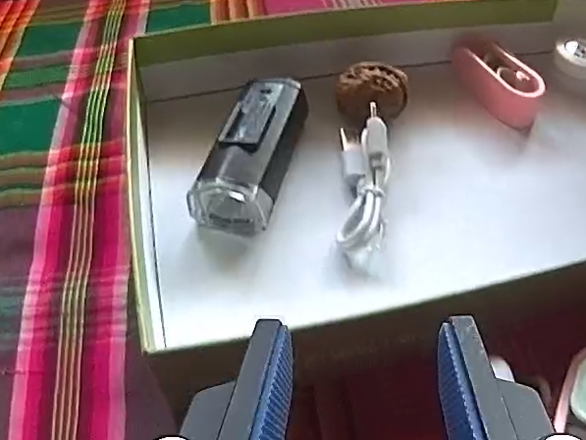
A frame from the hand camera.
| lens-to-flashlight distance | 207mm |
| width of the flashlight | 27mm |
